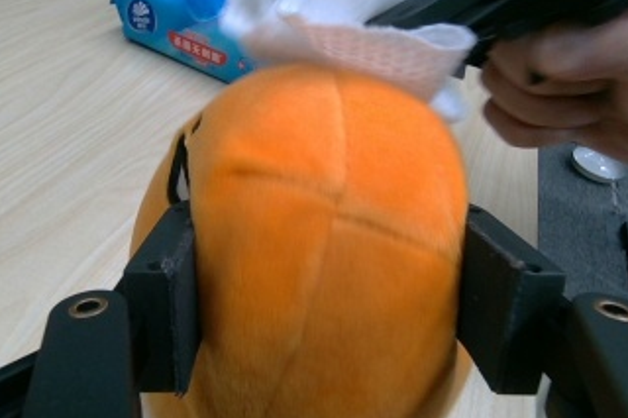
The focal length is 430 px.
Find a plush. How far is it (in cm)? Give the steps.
Pixel: (326, 167)
Edges: (197, 249), (460, 249)
Apparent span = 460 - 197 = 263 px
Real span ~ 5.1 cm
Depth = focal length * real span / apparent span = 430 * 5.1 / 263 = 8.3 cm
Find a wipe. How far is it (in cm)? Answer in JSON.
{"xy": [301, 8], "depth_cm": 10.6}
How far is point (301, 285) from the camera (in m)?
0.075
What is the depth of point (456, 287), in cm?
8.4
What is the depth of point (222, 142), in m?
0.082
